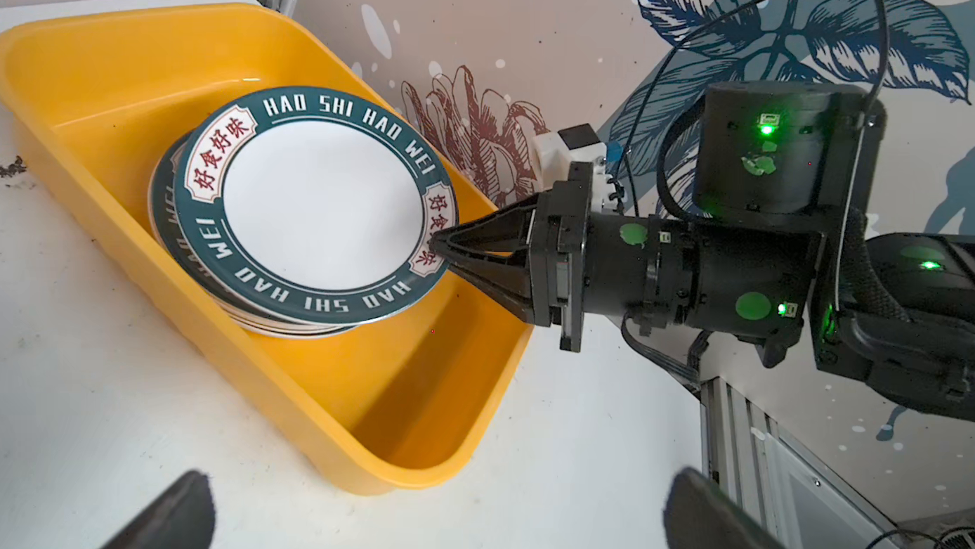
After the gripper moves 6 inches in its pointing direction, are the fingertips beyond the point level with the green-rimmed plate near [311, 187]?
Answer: No.
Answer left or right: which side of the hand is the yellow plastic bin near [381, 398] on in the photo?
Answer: Left.
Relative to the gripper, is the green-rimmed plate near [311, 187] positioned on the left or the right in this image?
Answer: Left.
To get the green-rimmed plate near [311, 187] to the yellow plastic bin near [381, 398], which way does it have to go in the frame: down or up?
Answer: Down.
